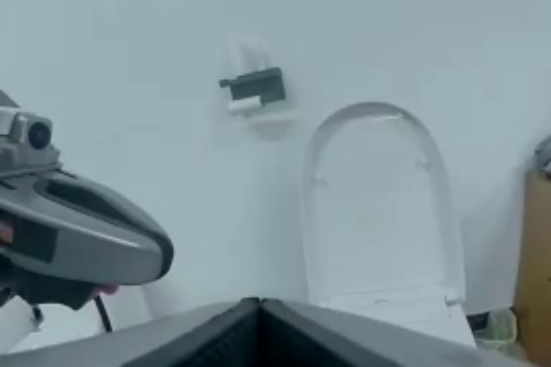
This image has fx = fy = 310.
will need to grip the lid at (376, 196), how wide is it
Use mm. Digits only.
396

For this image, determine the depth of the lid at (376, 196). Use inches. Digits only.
30.9

